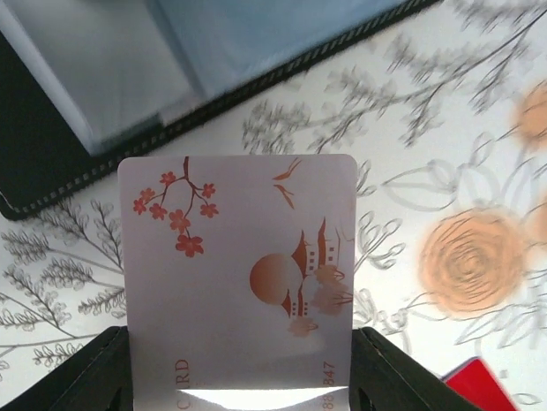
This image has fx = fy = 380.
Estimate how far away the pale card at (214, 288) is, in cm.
8.9
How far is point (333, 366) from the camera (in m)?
0.092
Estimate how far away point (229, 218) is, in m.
0.087
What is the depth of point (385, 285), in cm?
13.6
